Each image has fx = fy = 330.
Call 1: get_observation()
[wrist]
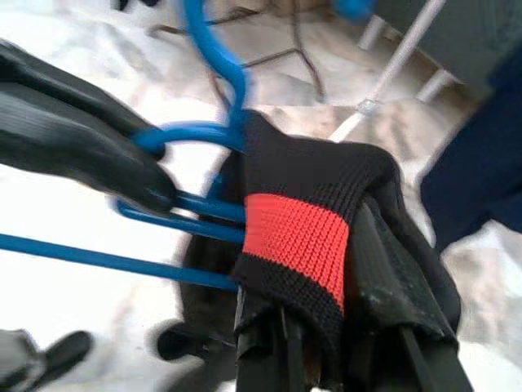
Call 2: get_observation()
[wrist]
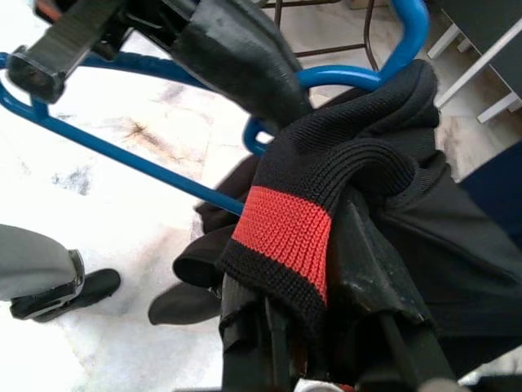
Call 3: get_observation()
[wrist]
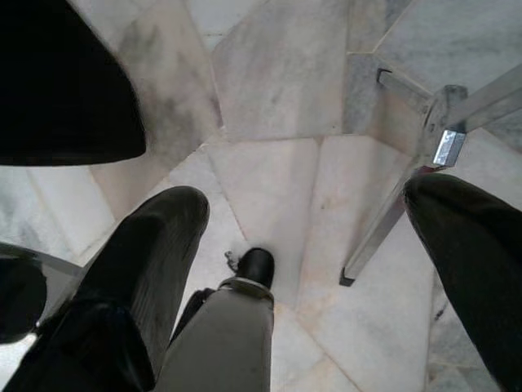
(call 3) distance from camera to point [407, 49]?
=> ~60.8 centimetres.
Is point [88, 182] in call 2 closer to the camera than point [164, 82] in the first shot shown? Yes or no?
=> Yes.
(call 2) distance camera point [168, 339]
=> ~74.3 centimetres.
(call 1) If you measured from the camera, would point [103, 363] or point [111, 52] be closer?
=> Point [103, 363].
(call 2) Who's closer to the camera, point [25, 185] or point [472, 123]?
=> Point [25, 185].
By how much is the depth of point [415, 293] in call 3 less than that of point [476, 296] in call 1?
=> 42.0 centimetres.
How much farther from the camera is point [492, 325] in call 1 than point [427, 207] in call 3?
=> 90.2 centimetres.
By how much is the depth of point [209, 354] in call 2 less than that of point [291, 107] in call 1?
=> 48.3 centimetres.
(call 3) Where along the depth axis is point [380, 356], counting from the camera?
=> ~61.1 centimetres.
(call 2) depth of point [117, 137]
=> ~90.4 centimetres.
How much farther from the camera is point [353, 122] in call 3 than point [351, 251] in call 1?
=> 55.6 centimetres.
